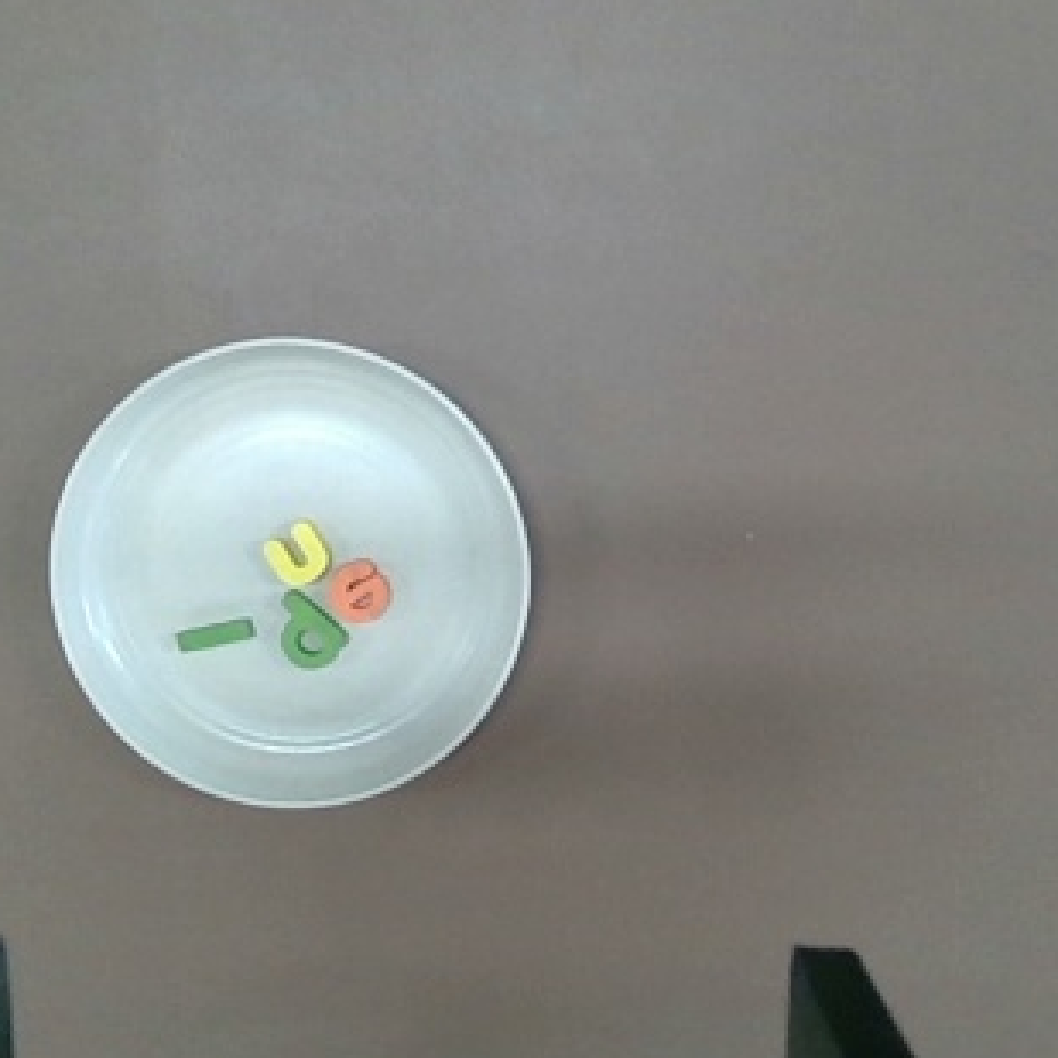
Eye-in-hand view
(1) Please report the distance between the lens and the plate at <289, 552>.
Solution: 56.4 centimetres
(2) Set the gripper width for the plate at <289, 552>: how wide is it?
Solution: 19.8 centimetres
